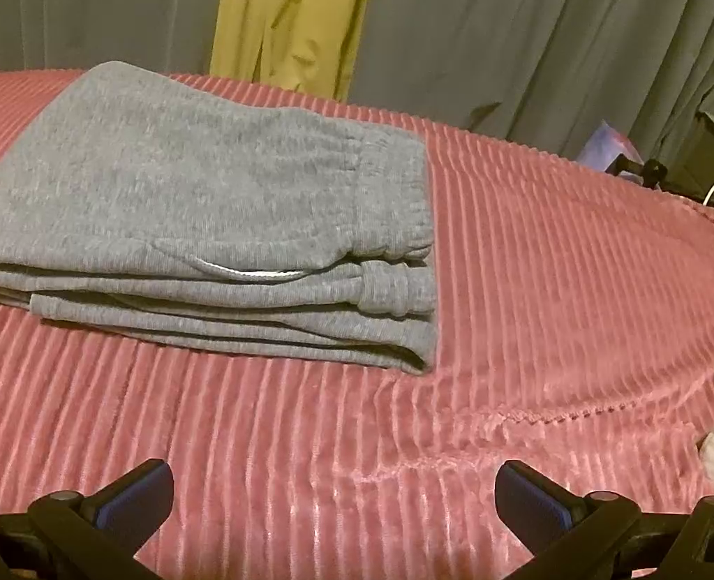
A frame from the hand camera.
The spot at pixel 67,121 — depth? 34 cm
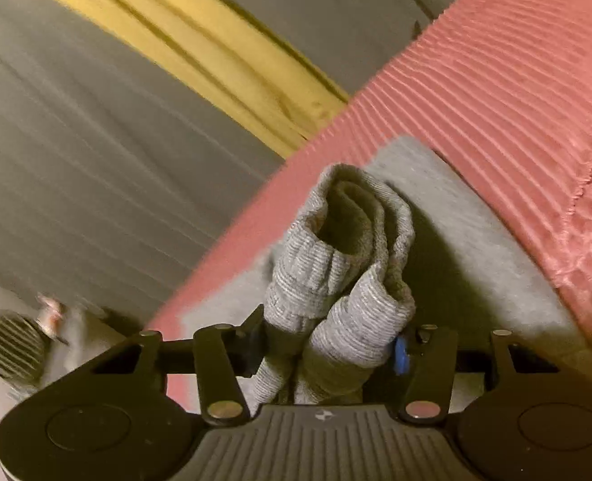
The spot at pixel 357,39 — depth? 98 cm
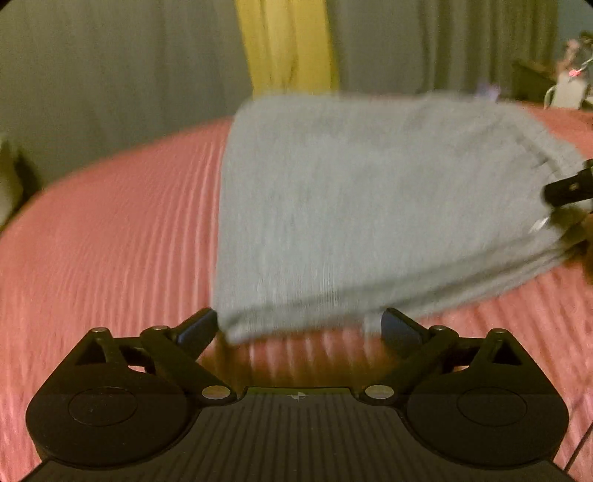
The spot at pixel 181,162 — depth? 30 cm
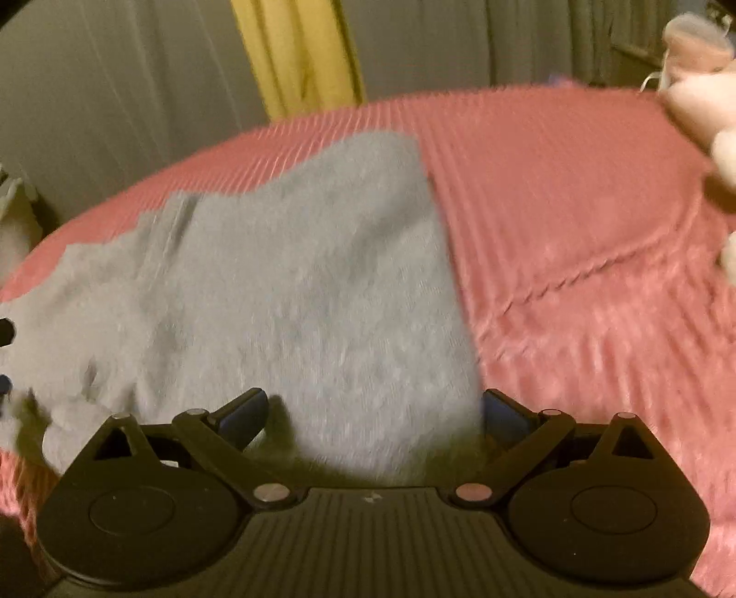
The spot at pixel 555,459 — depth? 7 cm
